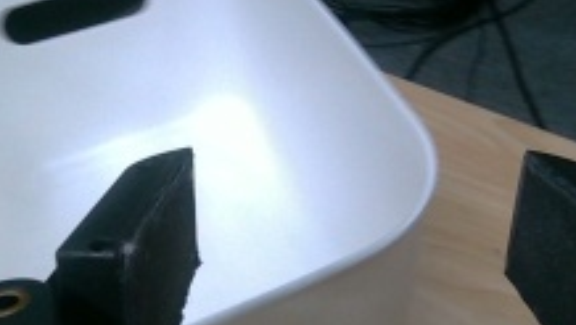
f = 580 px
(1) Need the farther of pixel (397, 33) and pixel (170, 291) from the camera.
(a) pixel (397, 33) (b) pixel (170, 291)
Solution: (a) pixel (397, 33)
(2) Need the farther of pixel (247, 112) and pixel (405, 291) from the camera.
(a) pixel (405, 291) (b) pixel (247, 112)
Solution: (b) pixel (247, 112)
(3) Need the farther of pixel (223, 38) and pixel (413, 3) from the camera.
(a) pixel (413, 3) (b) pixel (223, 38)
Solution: (a) pixel (413, 3)
